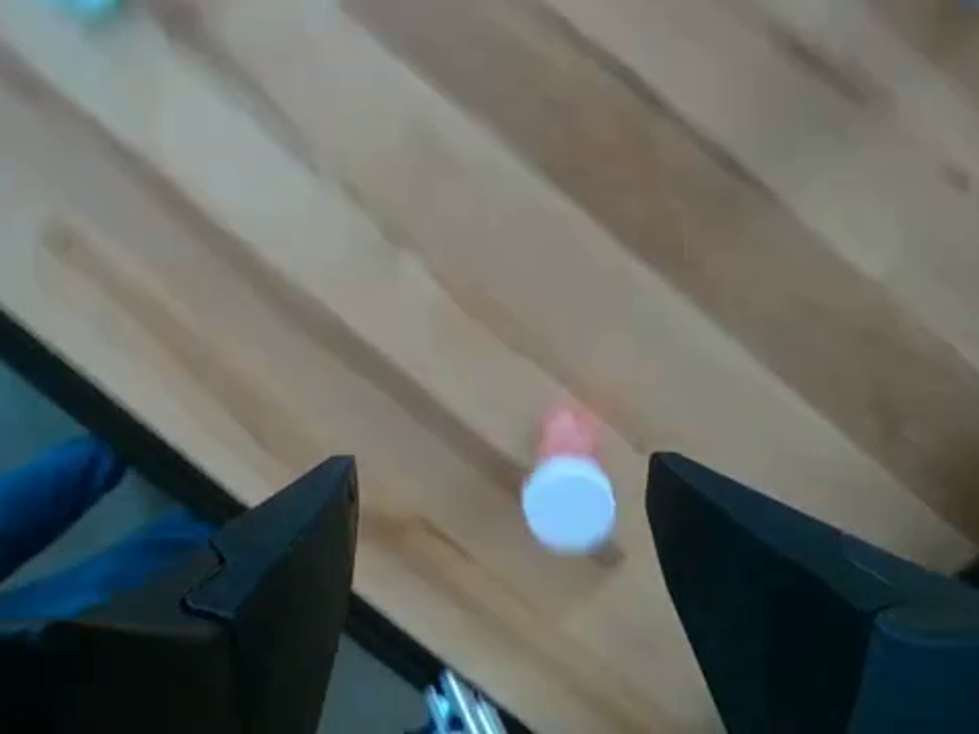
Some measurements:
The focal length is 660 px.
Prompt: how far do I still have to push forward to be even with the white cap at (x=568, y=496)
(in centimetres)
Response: Approx. 8.3 cm.

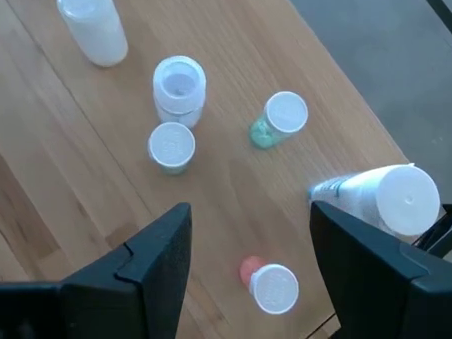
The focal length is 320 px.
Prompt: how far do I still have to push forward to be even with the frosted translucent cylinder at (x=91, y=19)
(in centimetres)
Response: Approx. 11.5 cm.

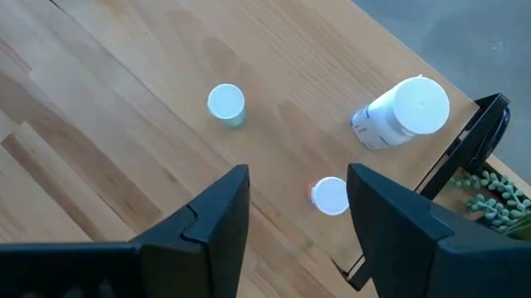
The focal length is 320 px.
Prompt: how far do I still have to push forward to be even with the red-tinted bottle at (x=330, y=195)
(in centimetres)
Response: Approx. 9.3 cm.

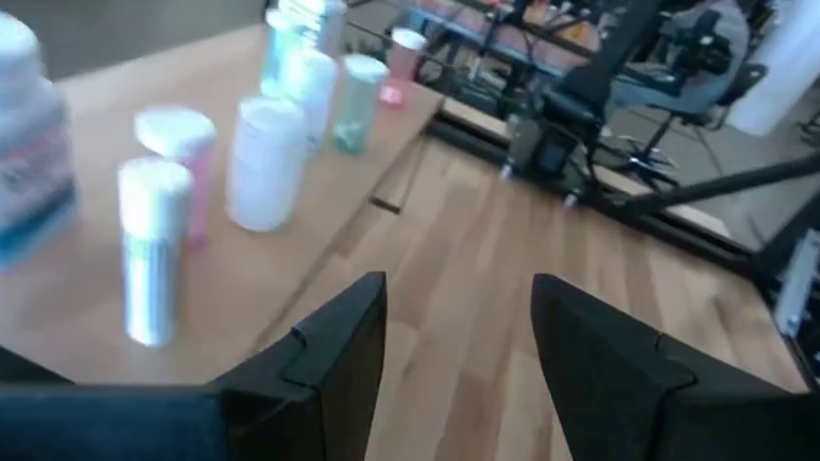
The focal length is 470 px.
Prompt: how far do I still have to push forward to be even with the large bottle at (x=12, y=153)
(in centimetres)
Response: Approx. 5.5 cm.

